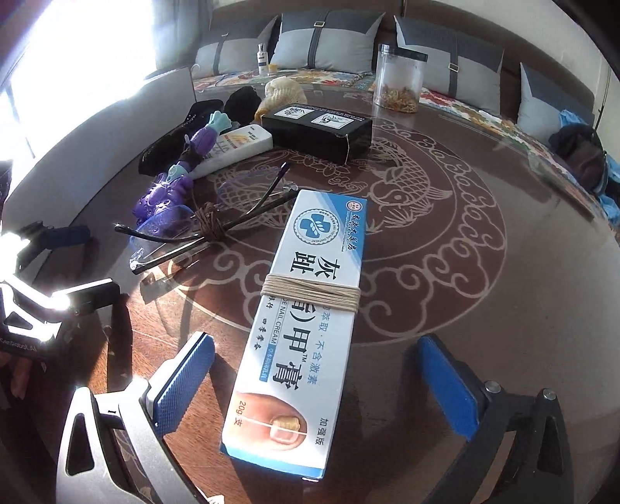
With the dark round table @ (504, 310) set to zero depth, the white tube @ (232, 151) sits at 3.1 in.
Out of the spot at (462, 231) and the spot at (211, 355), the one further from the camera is the spot at (462, 231).
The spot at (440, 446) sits 3.2 in from the camera.
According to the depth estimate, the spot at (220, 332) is 4.7 in from the camera.
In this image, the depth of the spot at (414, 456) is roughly 3.1 in.
